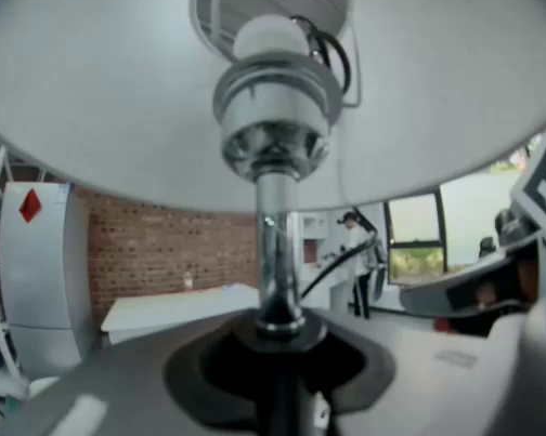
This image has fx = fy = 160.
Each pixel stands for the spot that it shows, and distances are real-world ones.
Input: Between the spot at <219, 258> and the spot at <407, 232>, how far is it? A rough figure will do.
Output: Around 2.9m, point to point.
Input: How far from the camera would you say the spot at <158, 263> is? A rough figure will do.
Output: Close to 1.3m.
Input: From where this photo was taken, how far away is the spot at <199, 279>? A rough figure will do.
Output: 1.6m.
